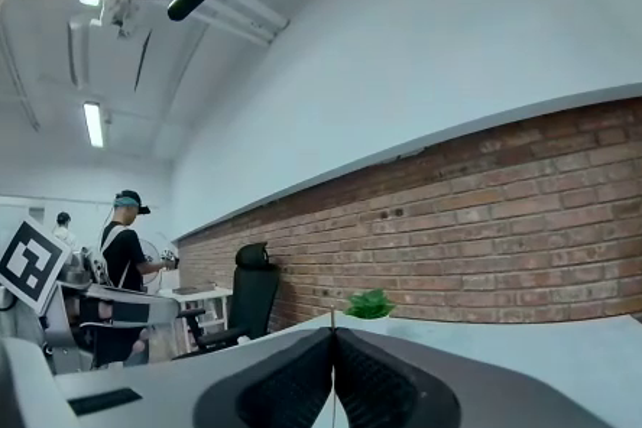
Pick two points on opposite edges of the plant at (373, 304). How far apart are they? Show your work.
Real size: about 13.5 cm
Edge pixels: (350, 304), (394, 304)
Size in the image = 394 - 350 = 44 px
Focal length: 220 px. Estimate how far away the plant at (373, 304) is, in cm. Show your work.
Depth = focal length * real size / size in the image = 220 * 13.5 / 44 = 67.5 cm
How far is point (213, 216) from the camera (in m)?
1.925
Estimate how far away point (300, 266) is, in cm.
125.8
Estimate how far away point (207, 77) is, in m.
2.081
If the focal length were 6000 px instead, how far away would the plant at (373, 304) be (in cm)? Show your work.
Depth = focal length * real size / size in the image = 6000 * 13.5 / 44 = 1840.9 cm
